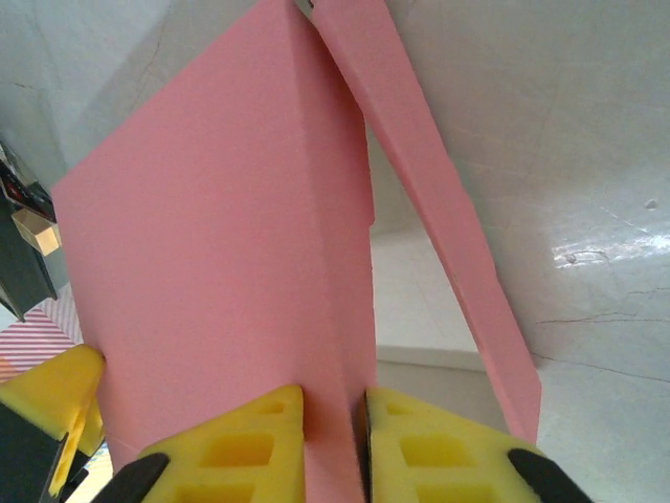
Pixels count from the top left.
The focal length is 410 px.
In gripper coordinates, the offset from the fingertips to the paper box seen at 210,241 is 33 mm to the left, 27 mm up and 31 mm forward.
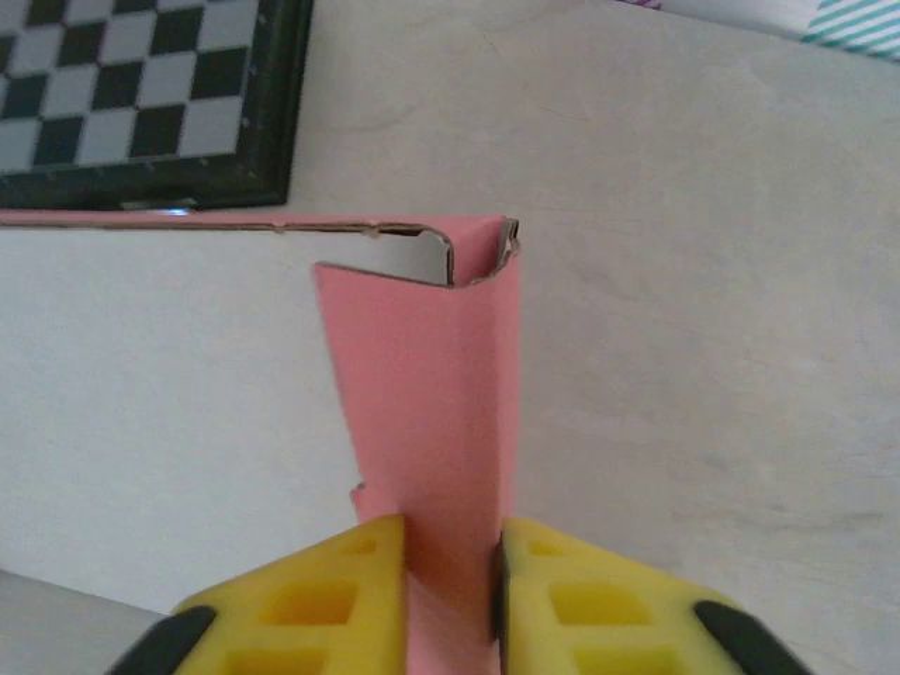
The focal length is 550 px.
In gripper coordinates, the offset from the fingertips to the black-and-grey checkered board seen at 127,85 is 222 mm to the left, 63 mm up and 348 mm forward.
